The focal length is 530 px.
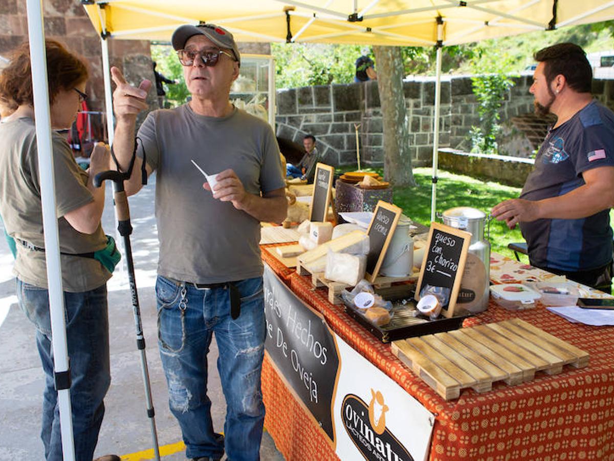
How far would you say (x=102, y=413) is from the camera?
2.29m

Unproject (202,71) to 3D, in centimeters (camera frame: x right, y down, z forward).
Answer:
(-41, -62, 207)

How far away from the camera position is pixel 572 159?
8.05ft

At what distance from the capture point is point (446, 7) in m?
4.06

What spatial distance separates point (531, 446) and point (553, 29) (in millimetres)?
3909

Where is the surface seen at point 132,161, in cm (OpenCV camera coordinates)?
(-64, -25, 196)

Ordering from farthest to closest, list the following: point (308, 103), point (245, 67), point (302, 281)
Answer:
point (308, 103) > point (245, 67) > point (302, 281)

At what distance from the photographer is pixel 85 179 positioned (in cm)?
206

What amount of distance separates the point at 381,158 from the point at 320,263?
1050 cm

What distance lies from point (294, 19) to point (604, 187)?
144 inches

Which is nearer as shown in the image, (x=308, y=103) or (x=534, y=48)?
(x=308, y=103)

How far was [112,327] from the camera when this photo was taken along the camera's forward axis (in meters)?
4.34

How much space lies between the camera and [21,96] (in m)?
2.00

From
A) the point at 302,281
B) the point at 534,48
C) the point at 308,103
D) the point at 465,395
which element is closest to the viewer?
the point at 465,395

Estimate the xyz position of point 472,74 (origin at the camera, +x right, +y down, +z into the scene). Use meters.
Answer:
(4.33, -4.08, 13.65)

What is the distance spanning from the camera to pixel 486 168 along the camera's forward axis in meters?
11.0

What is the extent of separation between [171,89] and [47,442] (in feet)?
71.1

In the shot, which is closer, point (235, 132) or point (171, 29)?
point (235, 132)

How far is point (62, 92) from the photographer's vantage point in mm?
2050

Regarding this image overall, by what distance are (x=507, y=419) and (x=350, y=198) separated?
1.97 m

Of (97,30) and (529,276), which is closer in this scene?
(529,276)

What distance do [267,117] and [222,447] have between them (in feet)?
16.7

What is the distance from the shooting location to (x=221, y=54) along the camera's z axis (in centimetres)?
207
